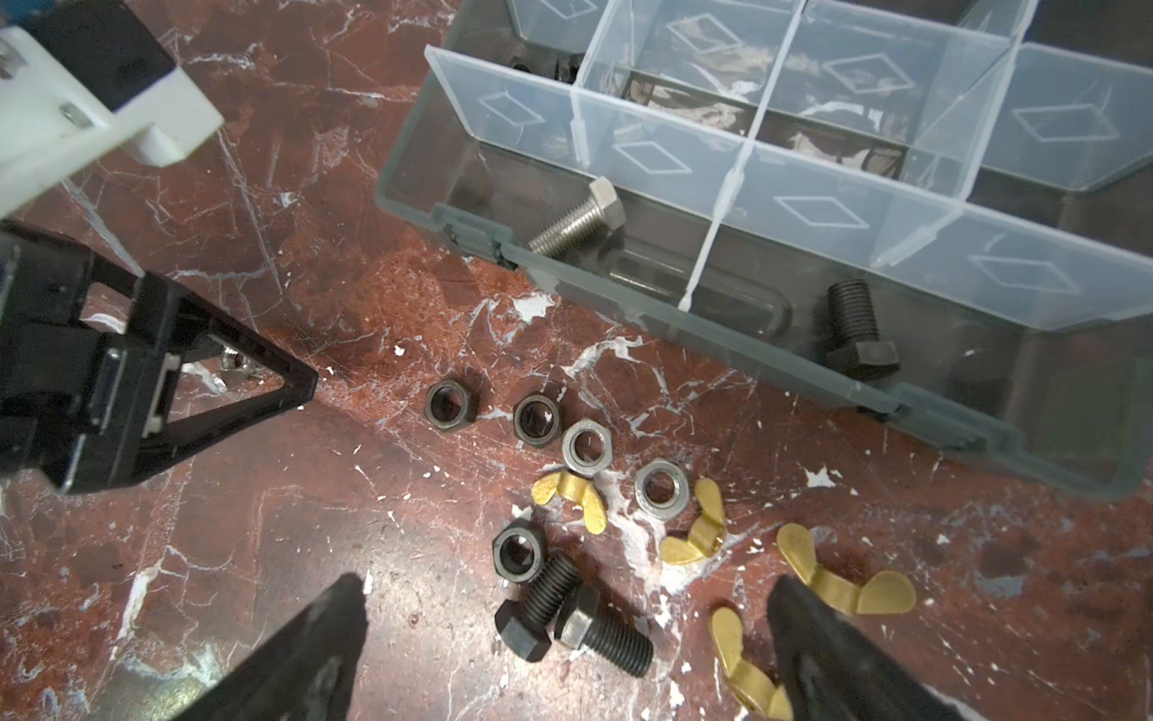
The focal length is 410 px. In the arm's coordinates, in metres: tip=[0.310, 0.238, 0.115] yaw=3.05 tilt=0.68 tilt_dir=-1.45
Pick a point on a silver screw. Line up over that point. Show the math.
Silver screw: pixel (577, 218)
Spot straight below the gripper: (592, 525)
Offset right in the picture ≈ -0.003 m
Offset up in the picture ≈ 0.136 m
Picture right, in the arm's axes = (cos(yaw), sin(yaw)) = (cos(3.05), sin(3.05)) = (-0.996, 0.091)
Picture up, in the arm's axes = (-sin(yaw), cos(yaw)) = (-0.091, -0.996)
Move = offset right × picture right + offset up × picture up = -0.003 × (-0.996, 0.091) + 0.136 × (-0.091, -0.996) = (-0.009, -0.136) m
Goal = tip + move = (0.310, 0.238) + (-0.009, -0.136) = (0.301, 0.102) m
Distance to move = √((-0.009)² + (-0.136)²) = 0.136 m
Lined up to begin with (within 0.02 m)? 0.136 ≥ 0.02, so no
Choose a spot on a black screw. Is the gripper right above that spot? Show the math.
Black screw: pixel (857, 331)
Spot straight below the gripper: (592, 525)
Offset right in the picture ≈ 0.115 m
Offset up in the picture ≈ 0.077 m
Picture right, in the arm's axes = (cos(yaw), sin(yaw)) = (cos(3.05), sin(3.05)) = (-0.996, 0.091)
Picture up, in the arm's axes = (-sin(yaw), cos(yaw)) = (-0.091, -0.996)
Move = offset right × picture right + offset up × picture up = 0.115 × (-0.996, 0.091) + 0.077 × (-0.091, -0.996) = (-0.122, -0.066) m
Goal = tip + move = (0.310, 0.238) + (-0.122, -0.066) = (0.188, 0.172) m
Distance to move = √((-0.122)² + (-0.066)²) = 0.139 m
Lined up (within 0.02 m)? 0.139 ≥ 0.02, so no
